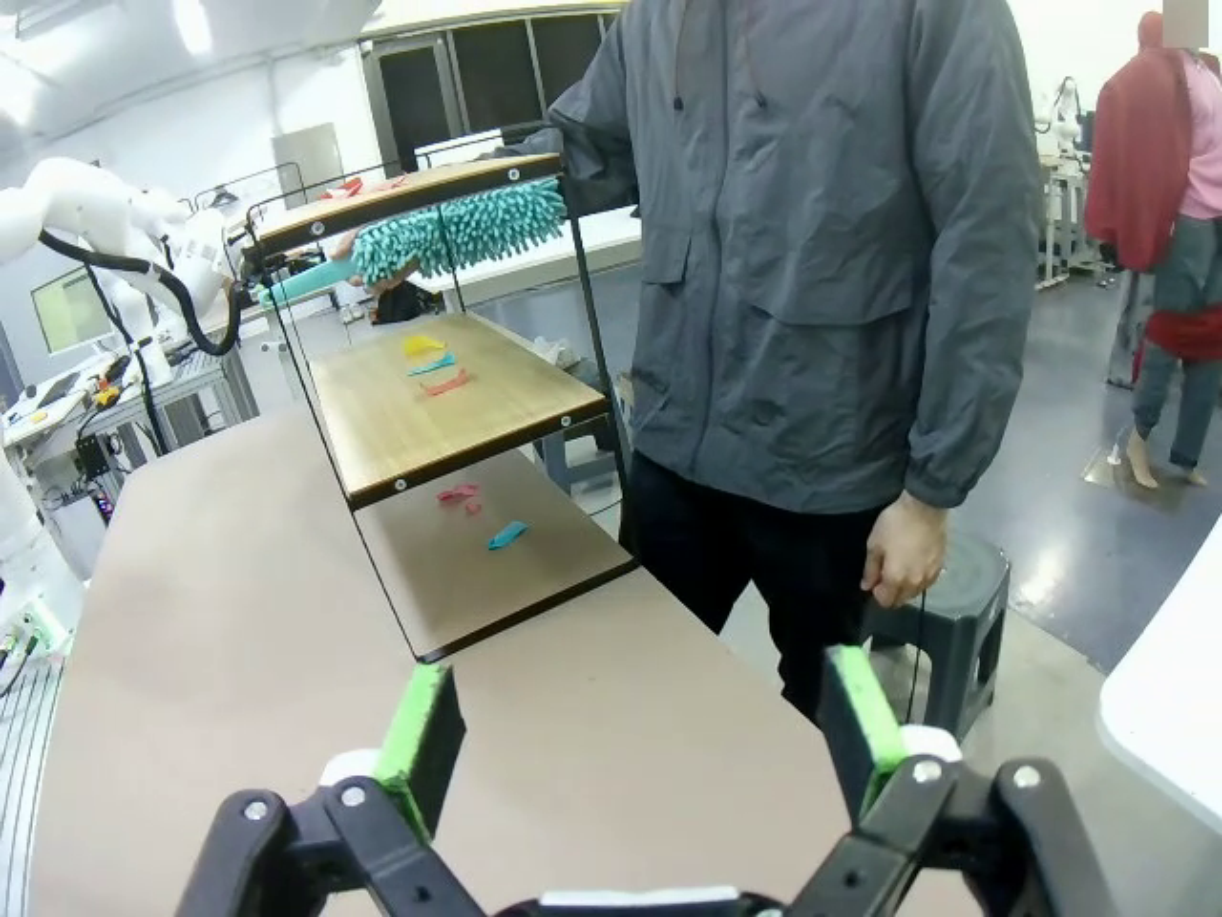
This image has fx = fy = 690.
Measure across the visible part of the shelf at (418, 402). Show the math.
Real size ≈ 20.1 cm
Edge pixels: (327, 437), (540, 356)
Size in the image = √((540 - 327)² + (437 - 356)²) = 228 px
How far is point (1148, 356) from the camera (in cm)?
159.7
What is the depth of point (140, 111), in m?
4.212
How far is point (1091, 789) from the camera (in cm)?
98.1
